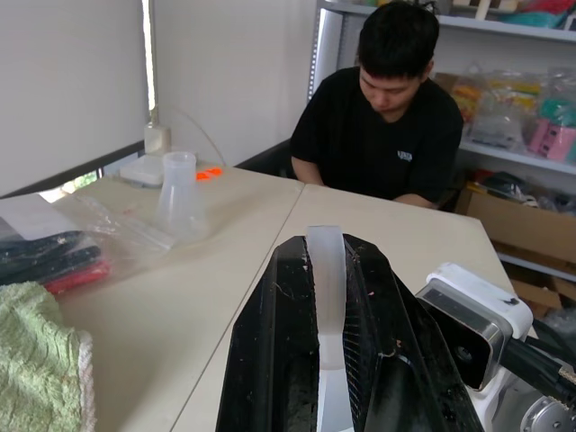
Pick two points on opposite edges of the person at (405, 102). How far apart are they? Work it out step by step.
Physical size: about 40.0 cm
Edges: (319, 84), (460, 114)
Size in pixels = sqrt((460 - 319)^2 + (114 - 84)^2) = 144 px
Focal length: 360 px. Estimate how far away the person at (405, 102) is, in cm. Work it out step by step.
Distance = focal length * physical size / size in pixels = 360 * 40.0 / 144 = 100.0 cm
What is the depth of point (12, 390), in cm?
27.0
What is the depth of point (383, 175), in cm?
104.9
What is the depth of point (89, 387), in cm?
27.9
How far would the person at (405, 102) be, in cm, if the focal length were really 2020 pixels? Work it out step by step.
Distance = focal length * physical size / size in pixels = 2020 * 40.0 / 144 = 561.1 cm
